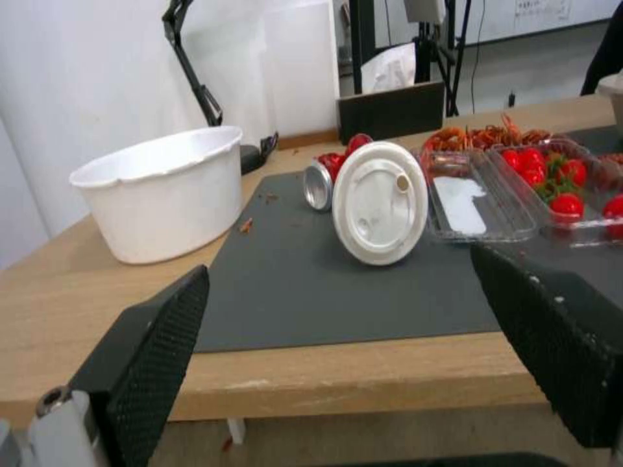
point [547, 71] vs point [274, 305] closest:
point [274, 305]
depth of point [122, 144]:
88.2 cm
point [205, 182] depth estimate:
39.2 cm
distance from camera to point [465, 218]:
33.7 cm
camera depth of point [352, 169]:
29.9 cm
